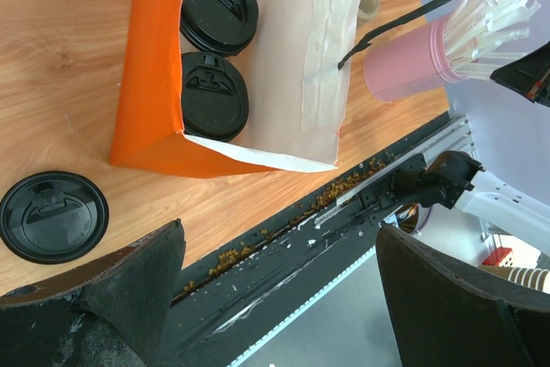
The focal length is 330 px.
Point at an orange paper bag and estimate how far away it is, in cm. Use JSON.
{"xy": [296, 82], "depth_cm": 27.3}
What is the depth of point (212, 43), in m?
0.312
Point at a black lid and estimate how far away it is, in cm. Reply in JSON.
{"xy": [53, 211], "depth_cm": 33.0}
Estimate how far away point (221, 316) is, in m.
0.453
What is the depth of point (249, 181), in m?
0.482
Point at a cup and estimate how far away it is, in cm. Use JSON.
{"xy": [407, 69], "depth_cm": 54.2}
